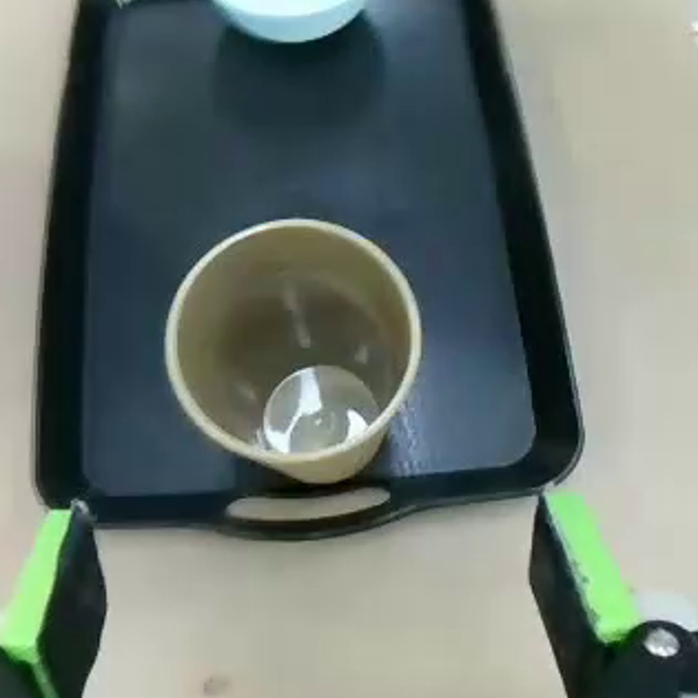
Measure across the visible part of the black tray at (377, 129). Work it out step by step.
Physical span: about 28.6 cm
Edges: (46, 263), (540, 220)
Apparent span = sqrt((540 - 46)^2 + (263 - 220)^2) = 496 px
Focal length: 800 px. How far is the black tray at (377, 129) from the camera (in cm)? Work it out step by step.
Distance = focal length * physical span / apparent span = 800 * 28.6 / 496 = 46.1 cm
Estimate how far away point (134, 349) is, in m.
0.444
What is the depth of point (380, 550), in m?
0.403
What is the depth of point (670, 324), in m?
0.452
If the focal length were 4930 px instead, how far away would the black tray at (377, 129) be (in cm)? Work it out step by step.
Distance = focal length * physical span / apparent span = 4930 * 28.6 / 496 = 284.3 cm
